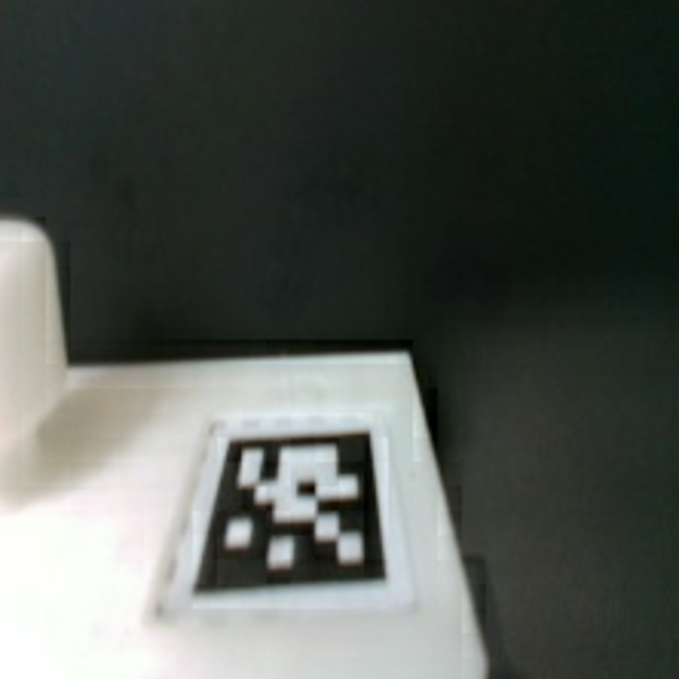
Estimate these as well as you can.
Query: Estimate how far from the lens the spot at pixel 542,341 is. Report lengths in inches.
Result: 3.5 in
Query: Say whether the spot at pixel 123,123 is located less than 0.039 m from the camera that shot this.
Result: No
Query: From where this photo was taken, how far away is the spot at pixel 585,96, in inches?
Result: 3.1 in
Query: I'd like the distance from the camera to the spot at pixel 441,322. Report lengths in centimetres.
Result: 8.6 cm
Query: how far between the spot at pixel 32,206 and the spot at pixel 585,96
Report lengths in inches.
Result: 3.6 in
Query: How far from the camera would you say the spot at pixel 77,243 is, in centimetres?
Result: 8.2 cm
